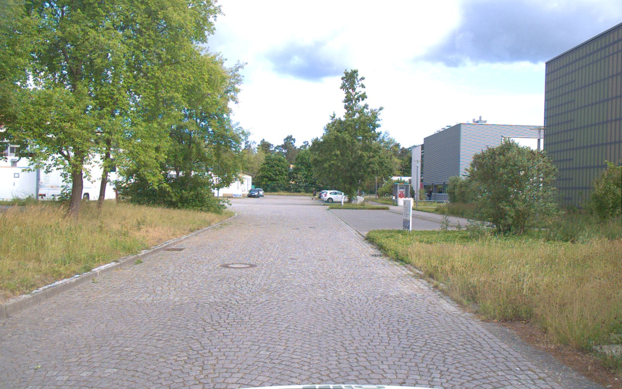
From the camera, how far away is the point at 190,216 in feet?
72.4

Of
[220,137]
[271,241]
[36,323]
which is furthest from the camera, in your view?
[220,137]

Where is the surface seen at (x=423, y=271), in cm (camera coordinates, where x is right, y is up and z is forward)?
(212, -151, 1031)

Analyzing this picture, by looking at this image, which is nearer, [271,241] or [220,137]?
[271,241]

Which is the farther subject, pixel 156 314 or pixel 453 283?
pixel 453 283

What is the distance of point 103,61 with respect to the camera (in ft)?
54.3

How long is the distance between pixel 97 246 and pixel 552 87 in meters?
33.7

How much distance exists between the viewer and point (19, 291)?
7.11 meters

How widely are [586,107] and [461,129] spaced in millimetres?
25414

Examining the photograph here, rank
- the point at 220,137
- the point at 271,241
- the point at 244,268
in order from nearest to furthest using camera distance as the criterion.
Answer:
the point at 244,268
the point at 271,241
the point at 220,137

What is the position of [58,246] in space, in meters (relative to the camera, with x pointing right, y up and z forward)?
(-4.73, -0.96, 9.61)

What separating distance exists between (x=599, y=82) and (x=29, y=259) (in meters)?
30.9

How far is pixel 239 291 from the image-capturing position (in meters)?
8.17

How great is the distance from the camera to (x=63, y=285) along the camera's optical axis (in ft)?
26.5

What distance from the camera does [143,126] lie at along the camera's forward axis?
17.6 metres

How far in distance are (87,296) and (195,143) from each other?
57.7 ft

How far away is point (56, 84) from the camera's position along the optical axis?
1709 centimetres

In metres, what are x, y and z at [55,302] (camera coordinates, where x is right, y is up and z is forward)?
(-3.73, -1.51, 7.47)

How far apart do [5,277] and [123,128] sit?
10.0 meters

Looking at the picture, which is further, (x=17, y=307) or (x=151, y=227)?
(x=151, y=227)

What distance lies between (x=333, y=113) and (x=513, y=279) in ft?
159

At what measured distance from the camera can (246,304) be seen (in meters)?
7.14

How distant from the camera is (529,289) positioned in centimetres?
669
